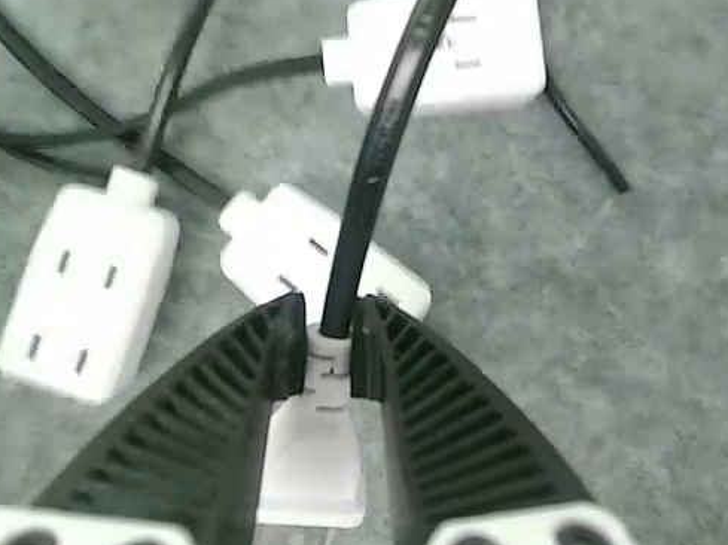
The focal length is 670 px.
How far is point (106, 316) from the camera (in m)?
0.162
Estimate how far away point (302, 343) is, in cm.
12.1
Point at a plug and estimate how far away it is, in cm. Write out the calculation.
Position in the image: (93, 282)
Edges: (56, 392), (131, 172)
Size in pixels = √((131 − 56)² + (392 − 172)²) = 232 px
Real size ≈ 5.6 cm
Distance from the camera = focal length × real size ÷ size in pixels = 670 × 5.6 ÷ 232 = 16.2 cm
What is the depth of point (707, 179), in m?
0.194
